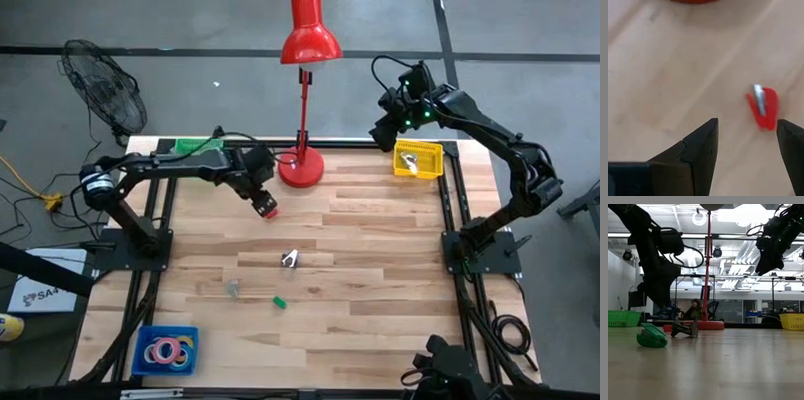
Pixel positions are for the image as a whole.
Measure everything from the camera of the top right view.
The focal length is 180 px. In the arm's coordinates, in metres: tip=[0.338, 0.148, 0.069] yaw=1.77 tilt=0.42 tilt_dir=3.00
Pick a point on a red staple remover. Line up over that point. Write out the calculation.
Red staple remover: pixel (763, 107)
Where the gripper would land: (733, 122)
Gap right in the picture ≈ 0.025 m
Gap up in the picture ≈ 0.014 m
Picture right, in the arm's axes = (cos(yaw), sin(yaw)) = (cos(1.77), sin(1.77)) = (-0.198, 0.980)
Picture up, in the arm's axes = (-sin(yaw), cos(yaw)) = (-0.980, -0.198)
Move = gap right × picture right + gap up × picture up = 0.025 × (-0.198, 0.980) + 0.014 × (-0.980, -0.198) = (-0.019, 0.022) m
Goal = tip + move = (0.338, 0.148) + (-0.019, 0.022) = (0.319, 0.170) m
Distance to move = √((-0.019)² + 0.022²) = 0.029 m
Already lined up (within 0.02 m)? 0.029 ≥ 0.02, so no
